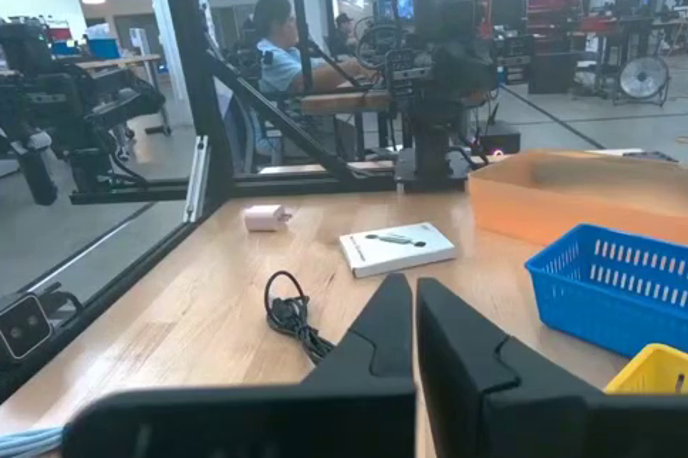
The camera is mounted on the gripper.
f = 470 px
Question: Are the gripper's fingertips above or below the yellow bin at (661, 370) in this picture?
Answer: Above.

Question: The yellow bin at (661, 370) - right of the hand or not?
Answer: Yes.

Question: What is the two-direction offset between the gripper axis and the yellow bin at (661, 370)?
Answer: Right 6.1 inches, then down 4.5 inches.

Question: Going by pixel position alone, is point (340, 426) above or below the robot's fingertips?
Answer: Below.

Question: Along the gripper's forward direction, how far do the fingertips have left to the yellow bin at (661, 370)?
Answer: 5.1 inches.

